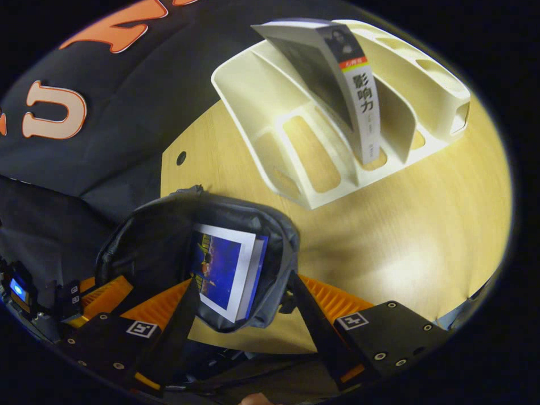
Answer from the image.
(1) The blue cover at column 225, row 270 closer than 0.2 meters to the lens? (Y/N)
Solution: N
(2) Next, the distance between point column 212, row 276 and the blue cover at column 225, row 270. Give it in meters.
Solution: Roughly 0.035 meters.
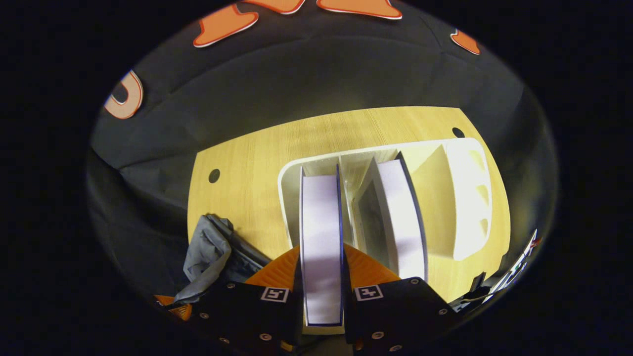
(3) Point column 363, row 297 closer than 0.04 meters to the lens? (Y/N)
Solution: N
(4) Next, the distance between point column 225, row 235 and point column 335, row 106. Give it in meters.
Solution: Roughly 0.494 meters.
